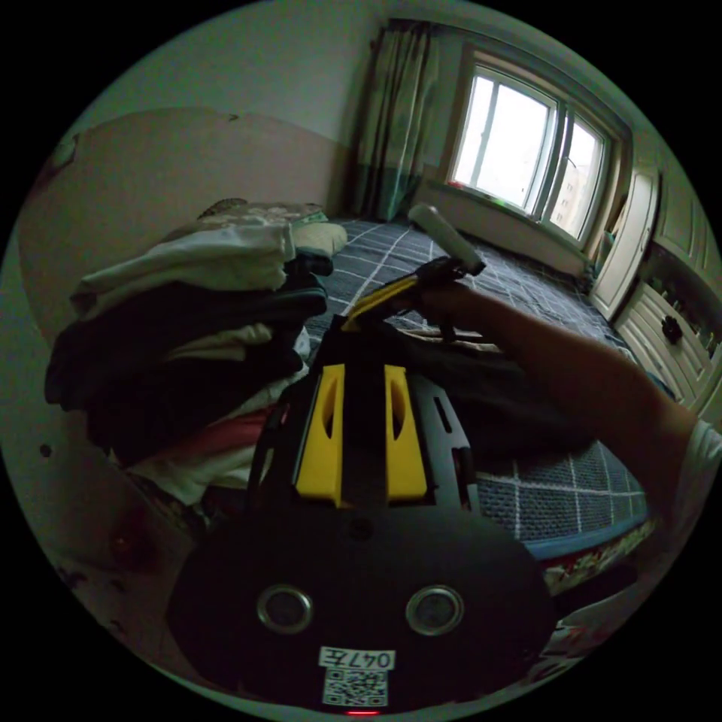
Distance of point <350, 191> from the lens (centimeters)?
In camera coordinates, point <350, 191> has a depth of 146.1 cm.
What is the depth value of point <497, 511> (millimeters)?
Point <497, 511> sits 272 mm from the camera.
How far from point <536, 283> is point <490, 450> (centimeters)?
Measured point to point, point <490, 450> and point <536, 283> are 171.5 cm apart.
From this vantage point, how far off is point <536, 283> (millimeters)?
The camera is separated from point <536, 283> by 1297 mm.
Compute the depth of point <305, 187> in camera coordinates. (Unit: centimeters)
From where the picture was taken, point <305, 187> is about 103.0 cm away.
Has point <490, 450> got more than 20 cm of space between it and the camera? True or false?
true
